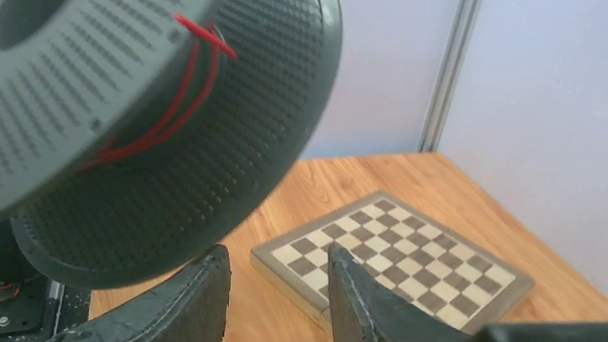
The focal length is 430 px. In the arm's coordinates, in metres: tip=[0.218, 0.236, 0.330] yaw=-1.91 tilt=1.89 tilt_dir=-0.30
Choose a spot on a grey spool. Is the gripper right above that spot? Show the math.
Grey spool: pixel (112, 222)
Going straight down, the gripper lands: below the picture
Gap right in the picture ≈ -0.068 m
Gap up in the picture ≈ 0.026 m
Picture right, in the arm's axes = (cos(yaw), sin(yaw)) = (cos(-1.91), sin(-1.91)) = (-0.333, -0.943)
Picture up, in the arm's axes = (-sin(yaw), cos(yaw)) = (0.943, -0.333)
Move = gap right × picture right + gap up × picture up = -0.068 × (-0.333, -0.943) + 0.026 × (0.943, -0.333) = (0.047, 0.055) m
Target = tip + move = (0.218, 0.236) + (0.047, 0.055) = (0.265, 0.291) m
Distance to move = √(0.047² + 0.055²) = 0.072 m
Lined up (within 0.02 m)? 0.072 ≥ 0.02, so no
